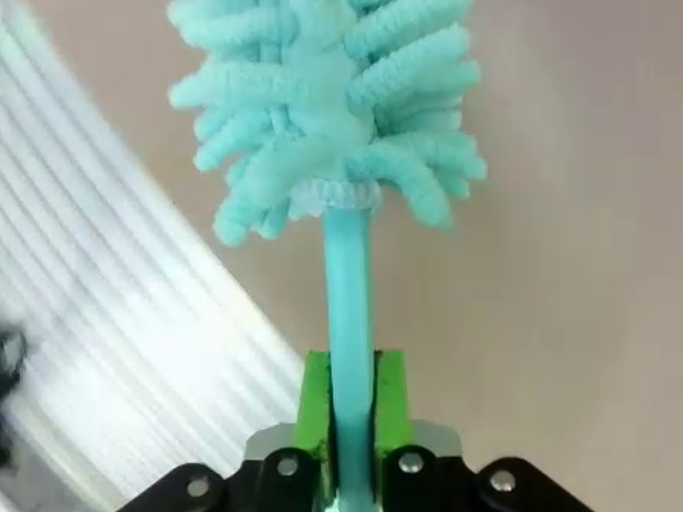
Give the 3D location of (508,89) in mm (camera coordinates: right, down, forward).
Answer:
(88, -88, 276)

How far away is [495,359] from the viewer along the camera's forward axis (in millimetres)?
327

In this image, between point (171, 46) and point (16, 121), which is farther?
point (16, 121)

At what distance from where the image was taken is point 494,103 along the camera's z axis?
27.9cm

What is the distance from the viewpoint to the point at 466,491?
96 millimetres

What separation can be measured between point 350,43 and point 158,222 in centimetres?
43.2

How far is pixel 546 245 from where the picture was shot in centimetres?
29.9

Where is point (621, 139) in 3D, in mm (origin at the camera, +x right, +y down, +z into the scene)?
(154, -63, 273)

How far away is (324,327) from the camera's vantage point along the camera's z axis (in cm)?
34.0

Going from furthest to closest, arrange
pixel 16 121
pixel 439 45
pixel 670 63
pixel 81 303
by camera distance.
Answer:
pixel 81 303, pixel 16 121, pixel 670 63, pixel 439 45

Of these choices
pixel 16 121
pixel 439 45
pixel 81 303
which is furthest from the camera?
pixel 81 303

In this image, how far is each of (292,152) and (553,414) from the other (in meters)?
0.300

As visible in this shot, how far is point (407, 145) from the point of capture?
108 millimetres

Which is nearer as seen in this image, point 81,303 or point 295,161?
point 295,161

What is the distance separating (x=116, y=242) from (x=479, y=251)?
36.0 cm

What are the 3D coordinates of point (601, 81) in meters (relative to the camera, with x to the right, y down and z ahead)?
(0.140, -0.093, 0.265)

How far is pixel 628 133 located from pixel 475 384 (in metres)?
0.177

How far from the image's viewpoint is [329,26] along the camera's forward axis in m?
0.097

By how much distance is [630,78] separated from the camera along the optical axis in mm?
261

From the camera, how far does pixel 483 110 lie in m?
0.282

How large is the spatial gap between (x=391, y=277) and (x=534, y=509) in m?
0.238

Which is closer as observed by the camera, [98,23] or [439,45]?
[439,45]

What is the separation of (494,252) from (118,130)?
23.9cm
